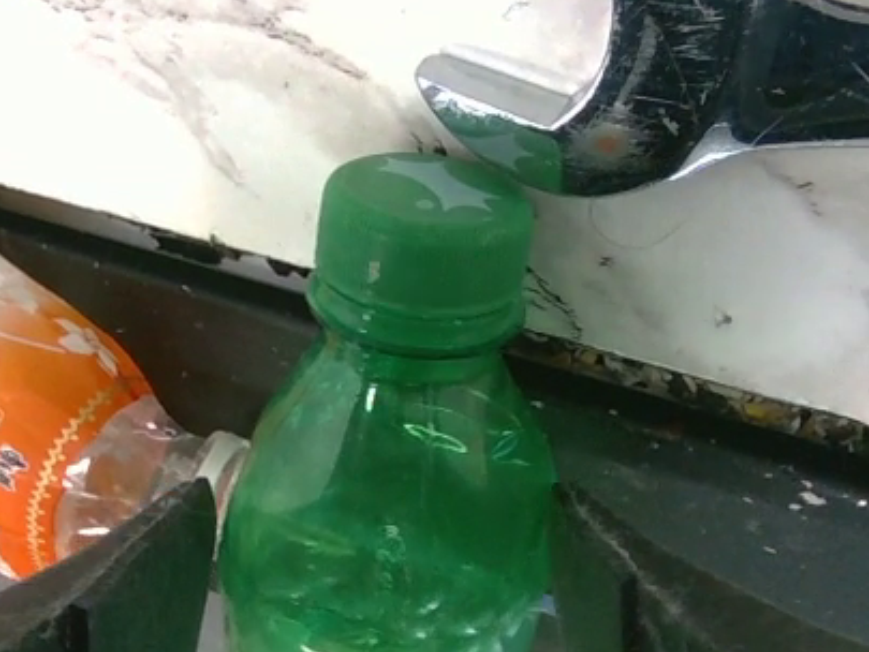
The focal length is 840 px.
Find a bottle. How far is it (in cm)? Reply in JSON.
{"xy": [385, 550], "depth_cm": 12.6}
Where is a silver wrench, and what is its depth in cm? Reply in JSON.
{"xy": [756, 39], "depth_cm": 9.3}
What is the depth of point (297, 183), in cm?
14.4
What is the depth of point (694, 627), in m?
0.08
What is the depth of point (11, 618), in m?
0.09
